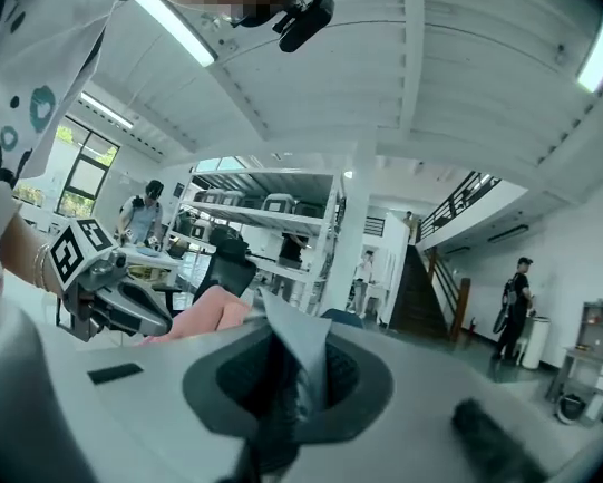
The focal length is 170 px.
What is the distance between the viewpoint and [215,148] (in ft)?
8.981

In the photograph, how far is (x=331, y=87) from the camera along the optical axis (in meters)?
1.371

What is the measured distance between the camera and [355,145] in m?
1.856

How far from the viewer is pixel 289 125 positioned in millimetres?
2100

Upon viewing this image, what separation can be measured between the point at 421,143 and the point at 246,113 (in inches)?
86.68

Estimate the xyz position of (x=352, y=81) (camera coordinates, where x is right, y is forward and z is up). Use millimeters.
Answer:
(533, 1240, 1586)

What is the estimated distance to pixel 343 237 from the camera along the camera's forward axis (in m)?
1.587

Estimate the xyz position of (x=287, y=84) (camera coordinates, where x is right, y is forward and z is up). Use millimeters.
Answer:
(-145, 1422, 1743)

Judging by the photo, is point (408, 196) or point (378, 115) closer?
point (378, 115)

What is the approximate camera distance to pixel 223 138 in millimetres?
2643

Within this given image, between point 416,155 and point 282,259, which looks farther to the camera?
point 282,259

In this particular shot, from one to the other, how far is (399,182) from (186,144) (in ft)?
25.609

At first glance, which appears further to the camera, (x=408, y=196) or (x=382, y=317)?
(x=408, y=196)

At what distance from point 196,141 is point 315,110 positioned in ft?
8.794

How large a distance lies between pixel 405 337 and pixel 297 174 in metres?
3.134

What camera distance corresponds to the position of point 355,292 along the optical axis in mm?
3826

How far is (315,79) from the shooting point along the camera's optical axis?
4.303 feet

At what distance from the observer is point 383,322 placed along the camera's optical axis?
304.5cm

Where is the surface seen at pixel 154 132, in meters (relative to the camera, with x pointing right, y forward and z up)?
(-3.285, 2.536, 2.423)

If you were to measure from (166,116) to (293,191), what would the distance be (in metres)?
2.934

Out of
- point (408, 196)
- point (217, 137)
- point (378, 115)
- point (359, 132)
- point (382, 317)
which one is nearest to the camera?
point (378, 115)

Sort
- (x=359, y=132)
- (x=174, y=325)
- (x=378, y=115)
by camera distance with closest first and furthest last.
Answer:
(x=174, y=325), (x=378, y=115), (x=359, y=132)

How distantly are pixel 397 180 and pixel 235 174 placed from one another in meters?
7.281
